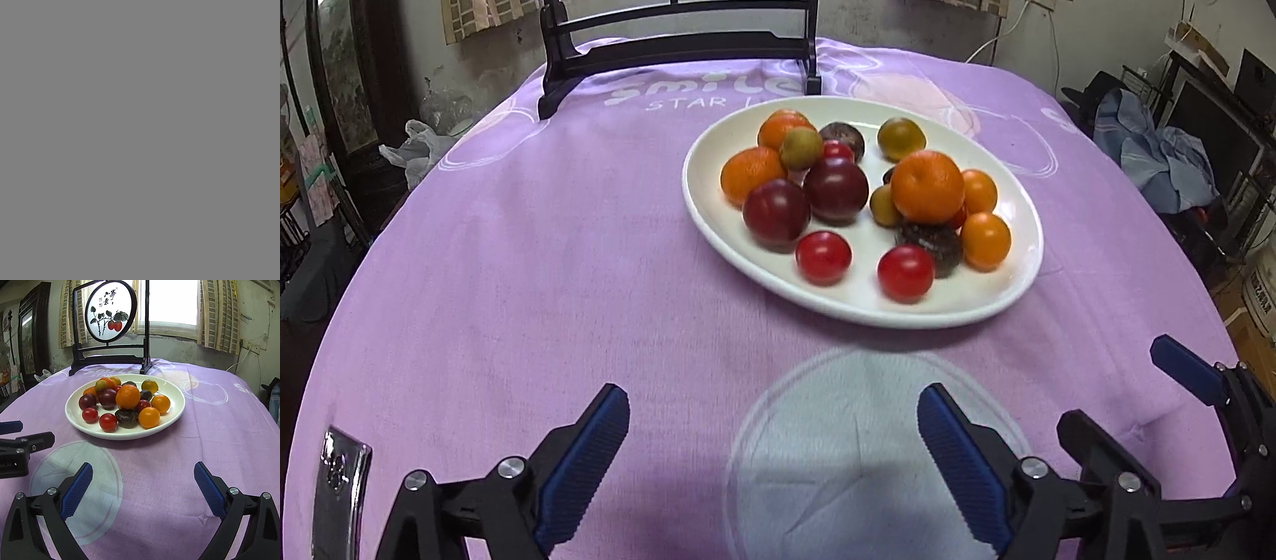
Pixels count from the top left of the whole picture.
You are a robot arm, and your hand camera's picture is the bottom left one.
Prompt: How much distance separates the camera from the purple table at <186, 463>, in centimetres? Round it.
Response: 18

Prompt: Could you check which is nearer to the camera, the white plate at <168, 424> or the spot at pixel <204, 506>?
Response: spot at pixel <204, 506>

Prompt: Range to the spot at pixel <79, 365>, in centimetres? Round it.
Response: 58

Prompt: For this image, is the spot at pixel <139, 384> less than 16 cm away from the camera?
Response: No

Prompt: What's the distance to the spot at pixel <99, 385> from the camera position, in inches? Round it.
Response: 11

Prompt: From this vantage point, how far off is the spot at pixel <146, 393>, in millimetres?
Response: 273

